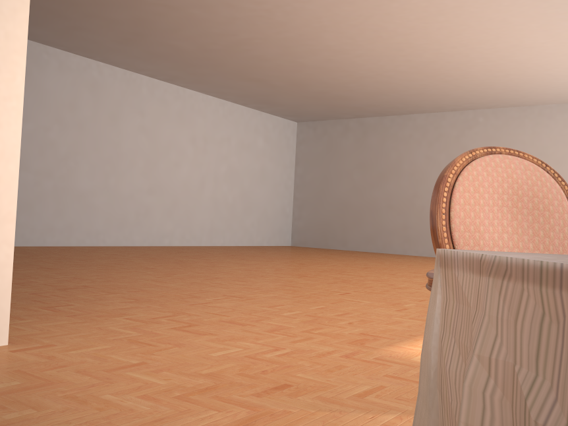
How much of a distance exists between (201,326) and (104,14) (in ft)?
24.3

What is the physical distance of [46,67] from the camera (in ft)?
37.7

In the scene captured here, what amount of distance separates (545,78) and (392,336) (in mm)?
10313

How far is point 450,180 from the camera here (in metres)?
1.44

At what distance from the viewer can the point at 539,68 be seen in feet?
37.9

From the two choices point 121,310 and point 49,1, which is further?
point 49,1

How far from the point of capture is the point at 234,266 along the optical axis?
902cm

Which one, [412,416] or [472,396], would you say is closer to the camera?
[472,396]

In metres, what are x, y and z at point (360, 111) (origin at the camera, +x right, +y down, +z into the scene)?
(2.17, -2.89, 16.60)

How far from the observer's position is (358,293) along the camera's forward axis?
20.5 ft

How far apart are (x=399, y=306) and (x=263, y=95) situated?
1064cm

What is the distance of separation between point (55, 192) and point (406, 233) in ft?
31.3

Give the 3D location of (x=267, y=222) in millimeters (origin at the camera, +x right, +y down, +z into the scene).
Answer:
(-514, 290, 17771)

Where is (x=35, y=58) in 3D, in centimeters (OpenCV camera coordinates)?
(-487, -303, 1129)

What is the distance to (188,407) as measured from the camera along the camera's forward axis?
2185 millimetres

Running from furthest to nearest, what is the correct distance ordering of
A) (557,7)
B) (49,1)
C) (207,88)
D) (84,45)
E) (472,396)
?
1. (207,88)
2. (84,45)
3. (49,1)
4. (557,7)
5. (472,396)

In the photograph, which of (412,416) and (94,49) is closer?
(412,416)

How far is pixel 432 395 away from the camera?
0.88m

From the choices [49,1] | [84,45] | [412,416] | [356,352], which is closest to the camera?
[412,416]

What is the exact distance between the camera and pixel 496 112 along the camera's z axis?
15.4 m

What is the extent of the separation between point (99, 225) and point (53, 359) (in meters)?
10.3

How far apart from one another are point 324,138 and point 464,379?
17780 millimetres

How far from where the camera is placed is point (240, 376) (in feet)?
8.71
